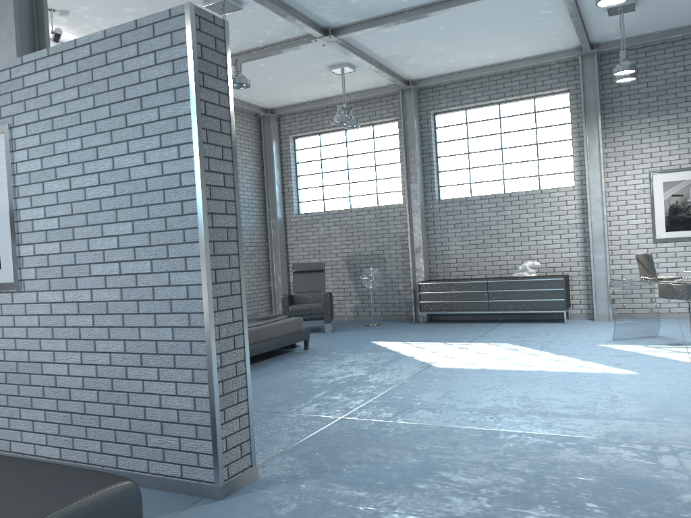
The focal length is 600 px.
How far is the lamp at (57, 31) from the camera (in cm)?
644.8
